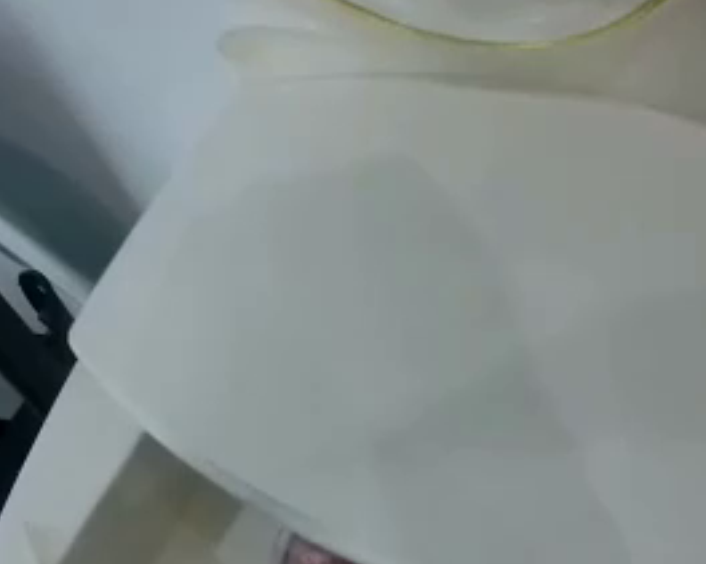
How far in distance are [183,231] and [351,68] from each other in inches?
3.19

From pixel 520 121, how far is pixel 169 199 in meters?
0.116

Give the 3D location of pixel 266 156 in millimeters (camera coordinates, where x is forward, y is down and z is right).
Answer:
(141, -44, -28)

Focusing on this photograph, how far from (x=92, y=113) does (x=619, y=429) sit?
350 millimetres

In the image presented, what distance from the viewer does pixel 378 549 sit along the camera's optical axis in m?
0.068

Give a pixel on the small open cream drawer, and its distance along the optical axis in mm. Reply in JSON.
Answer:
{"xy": [151, 503], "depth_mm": 123}

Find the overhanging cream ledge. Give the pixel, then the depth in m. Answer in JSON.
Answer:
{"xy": [538, 426], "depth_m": 0.077}

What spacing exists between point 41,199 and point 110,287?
0.451m

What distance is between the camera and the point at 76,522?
0.319ft

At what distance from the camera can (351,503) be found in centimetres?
7.5

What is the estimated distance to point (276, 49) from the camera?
0.150 m

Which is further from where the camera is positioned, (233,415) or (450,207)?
(450,207)

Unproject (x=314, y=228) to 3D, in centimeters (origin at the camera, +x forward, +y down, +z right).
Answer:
(11.7, -1.5, -1.1)

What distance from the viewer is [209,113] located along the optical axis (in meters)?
0.238

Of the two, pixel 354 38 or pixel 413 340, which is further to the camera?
pixel 354 38

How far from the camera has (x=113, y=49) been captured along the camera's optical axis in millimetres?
209

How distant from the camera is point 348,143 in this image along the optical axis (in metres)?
0.134

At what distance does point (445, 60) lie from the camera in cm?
12.3

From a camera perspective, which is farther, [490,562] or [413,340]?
[413,340]
